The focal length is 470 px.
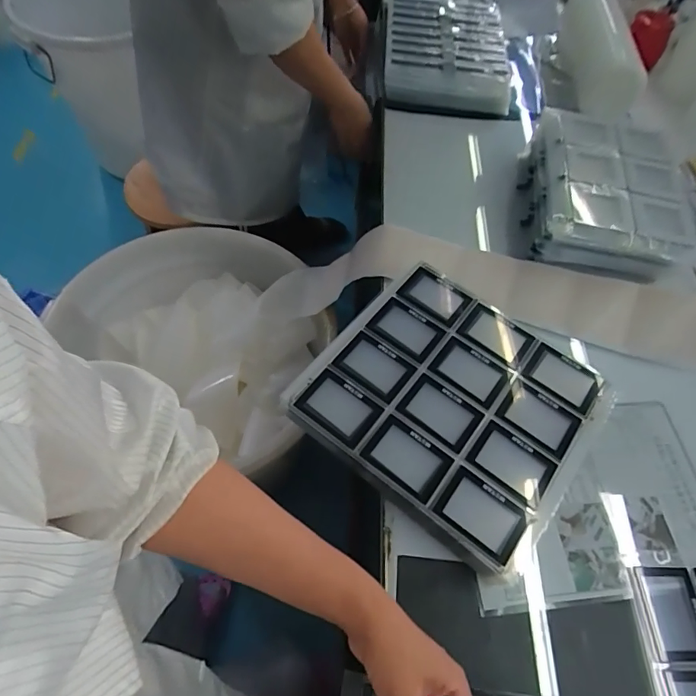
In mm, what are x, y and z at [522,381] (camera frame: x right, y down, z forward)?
(208, 40, 555)

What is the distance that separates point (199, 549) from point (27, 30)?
1.723 meters

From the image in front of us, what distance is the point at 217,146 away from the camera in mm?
955

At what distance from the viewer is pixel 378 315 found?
1.952 ft

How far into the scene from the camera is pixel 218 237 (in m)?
1.009

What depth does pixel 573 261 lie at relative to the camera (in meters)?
0.647

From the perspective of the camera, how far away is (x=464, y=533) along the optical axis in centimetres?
46.5

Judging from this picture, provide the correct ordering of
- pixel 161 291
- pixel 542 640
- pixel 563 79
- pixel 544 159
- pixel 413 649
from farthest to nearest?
pixel 161 291 → pixel 563 79 → pixel 544 159 → pixel 542 640 → pixel 413 649

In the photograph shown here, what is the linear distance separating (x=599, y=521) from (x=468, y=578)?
0.170 metres

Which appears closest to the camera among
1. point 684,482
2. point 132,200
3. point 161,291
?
point 684,482

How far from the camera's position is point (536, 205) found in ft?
2.307

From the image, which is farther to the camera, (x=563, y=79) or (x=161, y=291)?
(x=161, y=291)

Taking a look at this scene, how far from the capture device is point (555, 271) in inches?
25.72

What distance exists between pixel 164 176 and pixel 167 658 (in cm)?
94.2

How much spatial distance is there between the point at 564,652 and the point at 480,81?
88.1 cm

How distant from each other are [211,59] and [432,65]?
1.359 ft

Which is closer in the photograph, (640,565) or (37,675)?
(37,675)

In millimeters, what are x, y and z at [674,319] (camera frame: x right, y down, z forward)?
(430, -38, 613)

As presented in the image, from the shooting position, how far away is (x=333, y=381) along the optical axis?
54.5 cm

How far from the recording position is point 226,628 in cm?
106.7

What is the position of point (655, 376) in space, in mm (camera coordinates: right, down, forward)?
(410, 38, 621)

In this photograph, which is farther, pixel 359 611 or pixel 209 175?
pixel 209 175

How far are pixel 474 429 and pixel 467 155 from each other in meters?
0.704
